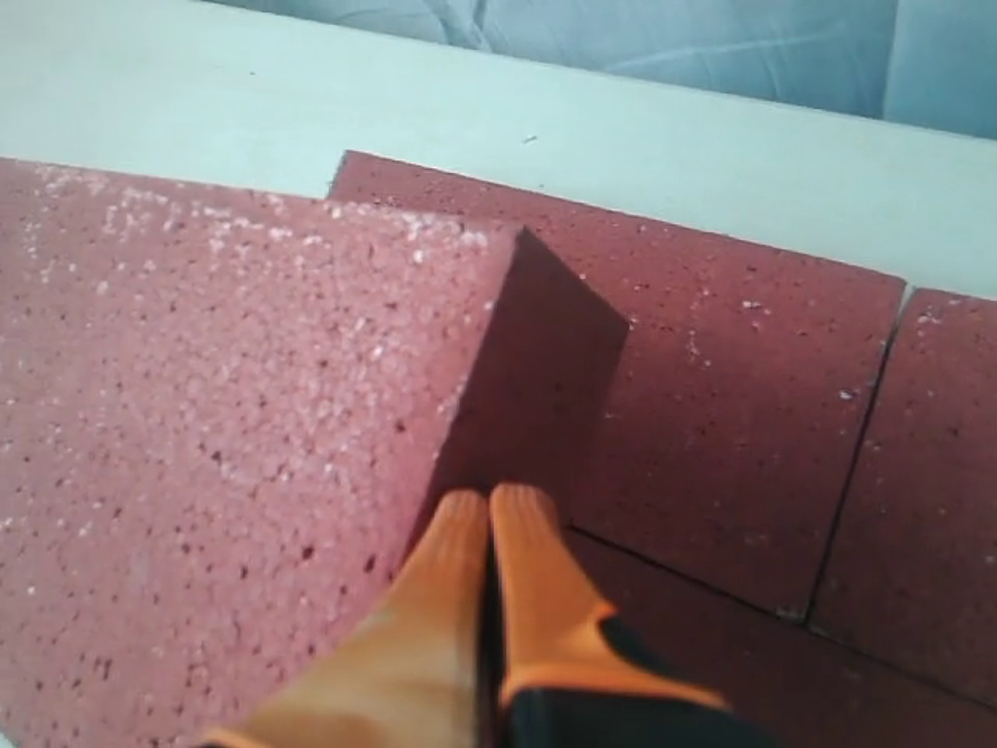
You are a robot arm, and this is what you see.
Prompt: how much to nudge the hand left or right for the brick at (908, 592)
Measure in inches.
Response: I'd say 4.9 in right.

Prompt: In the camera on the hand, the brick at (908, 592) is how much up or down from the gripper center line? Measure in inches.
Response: Go 3.1 in down.

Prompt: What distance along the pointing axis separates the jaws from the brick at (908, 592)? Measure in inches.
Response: Approximately 3.4 in.

